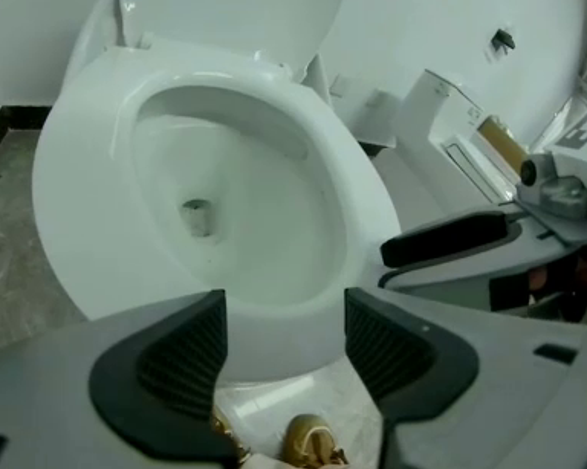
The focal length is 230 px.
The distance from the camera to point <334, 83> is 801 mm.
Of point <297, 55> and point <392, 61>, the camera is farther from point <392, 61>.
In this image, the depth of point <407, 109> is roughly 814 mm.
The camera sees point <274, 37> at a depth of 311 mm.
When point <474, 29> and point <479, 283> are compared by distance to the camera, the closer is point <479, 283>.
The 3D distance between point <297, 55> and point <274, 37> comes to 56 mm.
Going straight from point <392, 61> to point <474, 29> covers 579 mm.
